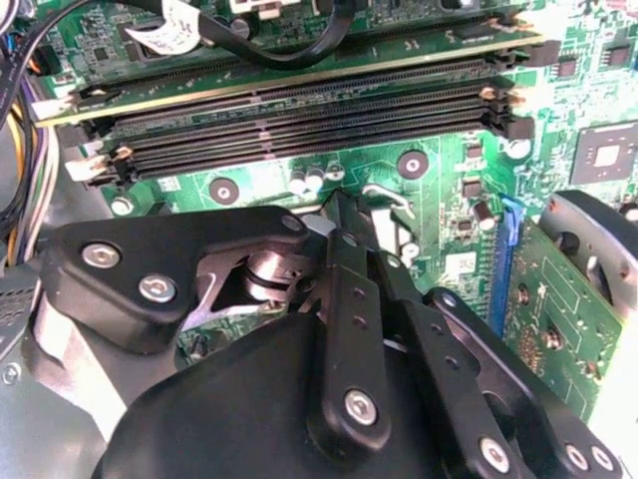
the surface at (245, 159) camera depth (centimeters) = 14.3
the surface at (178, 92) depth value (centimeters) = 10.6
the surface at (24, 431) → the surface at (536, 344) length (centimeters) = 17.6
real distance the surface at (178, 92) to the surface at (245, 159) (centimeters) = 4.1
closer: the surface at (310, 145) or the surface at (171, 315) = surface at (171, 315)
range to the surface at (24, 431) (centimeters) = 12.0
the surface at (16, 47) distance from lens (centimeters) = 11.6
